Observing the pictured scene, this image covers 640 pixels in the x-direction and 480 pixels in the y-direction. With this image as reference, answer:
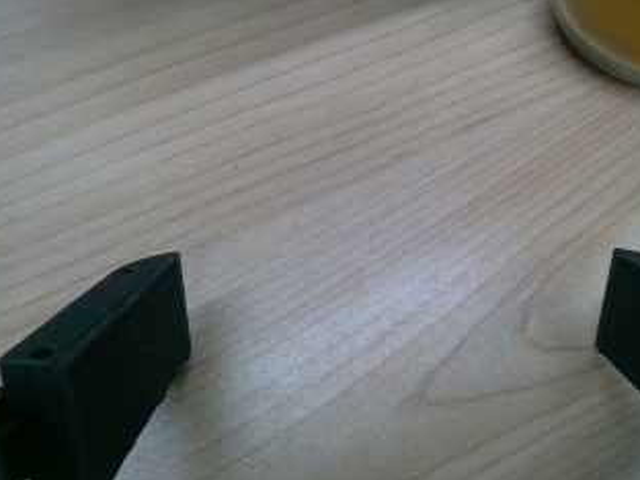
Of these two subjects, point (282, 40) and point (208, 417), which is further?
point (282, 40)

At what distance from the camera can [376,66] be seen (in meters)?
0.15

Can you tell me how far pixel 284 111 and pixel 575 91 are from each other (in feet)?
0.31

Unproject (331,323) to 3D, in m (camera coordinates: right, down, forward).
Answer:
(0.003, 0.021, 0.112)

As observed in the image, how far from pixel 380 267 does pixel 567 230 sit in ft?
0.17

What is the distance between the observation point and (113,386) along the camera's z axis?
0.220 ft

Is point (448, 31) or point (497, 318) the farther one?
point (448, 31)

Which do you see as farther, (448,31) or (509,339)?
(448,31)

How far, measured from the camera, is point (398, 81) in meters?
0.14

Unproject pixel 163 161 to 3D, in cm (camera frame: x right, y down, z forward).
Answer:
(-4.7, -2.4, 13.7)

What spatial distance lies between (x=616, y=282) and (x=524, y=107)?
7.4 cm

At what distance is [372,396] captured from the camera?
10.4 centimetres

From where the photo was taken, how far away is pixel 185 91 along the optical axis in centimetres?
14.6

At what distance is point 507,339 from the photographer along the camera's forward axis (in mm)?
108

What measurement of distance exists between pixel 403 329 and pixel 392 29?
0.344 feet

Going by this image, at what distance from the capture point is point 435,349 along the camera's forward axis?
4.25 inches

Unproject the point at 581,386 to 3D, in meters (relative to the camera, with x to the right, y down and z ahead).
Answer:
(0.062, 0.035, 0.101)

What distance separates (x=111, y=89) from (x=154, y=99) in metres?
0.01

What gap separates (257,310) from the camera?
0.377ft

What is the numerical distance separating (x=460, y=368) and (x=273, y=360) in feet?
0.15

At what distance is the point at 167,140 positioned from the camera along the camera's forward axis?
13.9 centimetres
